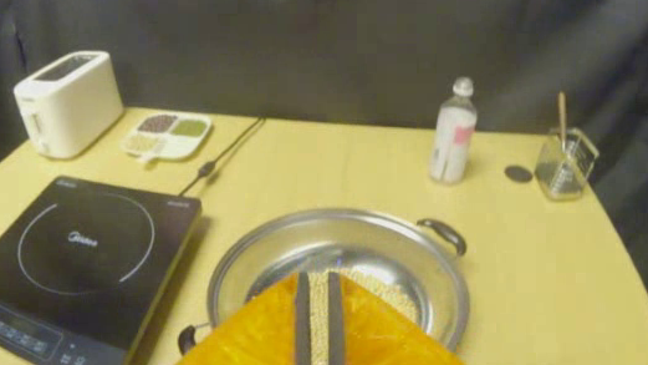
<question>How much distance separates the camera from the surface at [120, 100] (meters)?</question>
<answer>0.775 m</answer>
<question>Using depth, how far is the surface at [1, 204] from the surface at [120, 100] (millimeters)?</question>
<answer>372 mm</answer>
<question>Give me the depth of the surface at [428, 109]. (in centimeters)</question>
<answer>75.7 cm</answer>
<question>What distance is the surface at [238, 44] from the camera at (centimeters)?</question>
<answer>69.9 cm</answer>
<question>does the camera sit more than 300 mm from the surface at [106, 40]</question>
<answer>yes</answer>
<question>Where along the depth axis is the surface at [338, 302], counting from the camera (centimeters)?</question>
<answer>12.6 cm</answer>
